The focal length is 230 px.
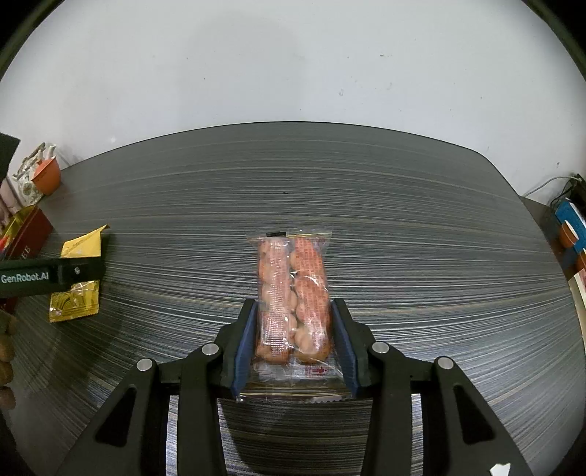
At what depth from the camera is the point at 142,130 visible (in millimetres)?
324

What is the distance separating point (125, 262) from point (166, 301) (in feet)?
0.210

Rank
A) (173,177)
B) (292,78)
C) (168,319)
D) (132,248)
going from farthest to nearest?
(292,78) > (173,177) > (132,248) > (168,319)

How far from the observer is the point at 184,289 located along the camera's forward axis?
0.452 ft

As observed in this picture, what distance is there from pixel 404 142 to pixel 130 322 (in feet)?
1.266

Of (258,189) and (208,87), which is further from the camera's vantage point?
(208,87)

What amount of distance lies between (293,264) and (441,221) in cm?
15.3

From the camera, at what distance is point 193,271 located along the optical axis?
0.482 ft

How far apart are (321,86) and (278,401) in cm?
37.0

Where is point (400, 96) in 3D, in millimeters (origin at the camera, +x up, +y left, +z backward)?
(240, -172, -264)

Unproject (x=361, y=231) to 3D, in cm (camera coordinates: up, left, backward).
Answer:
(1.3, -5.4, -16.7)

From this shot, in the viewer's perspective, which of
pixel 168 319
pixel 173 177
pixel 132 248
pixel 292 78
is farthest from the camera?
pixel 292 78

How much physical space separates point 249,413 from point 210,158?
268 mm

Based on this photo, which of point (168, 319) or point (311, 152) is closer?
point (168, 319)

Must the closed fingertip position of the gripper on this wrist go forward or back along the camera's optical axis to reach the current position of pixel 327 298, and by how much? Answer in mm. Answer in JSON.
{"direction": "back", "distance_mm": 18}

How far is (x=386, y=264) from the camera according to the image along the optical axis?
0.483 ft

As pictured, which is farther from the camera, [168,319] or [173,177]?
[173,177]

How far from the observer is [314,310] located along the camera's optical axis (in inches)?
4.12

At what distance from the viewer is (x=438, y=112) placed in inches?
10.57

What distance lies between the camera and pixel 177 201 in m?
0.199

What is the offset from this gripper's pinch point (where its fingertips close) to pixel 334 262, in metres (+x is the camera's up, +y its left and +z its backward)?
(0.027, -0.028, -0.020)

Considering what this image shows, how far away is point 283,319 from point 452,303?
0.389ft

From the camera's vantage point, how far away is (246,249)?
15.8 centimetres

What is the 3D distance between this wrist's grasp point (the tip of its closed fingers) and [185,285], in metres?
0.075

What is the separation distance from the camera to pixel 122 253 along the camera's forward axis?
0.520 ft

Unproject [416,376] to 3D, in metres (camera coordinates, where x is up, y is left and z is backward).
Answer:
(-0.045, -0.044, -0.061)

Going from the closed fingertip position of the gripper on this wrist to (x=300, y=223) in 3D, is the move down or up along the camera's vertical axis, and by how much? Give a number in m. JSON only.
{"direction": "up", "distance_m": 0.056}
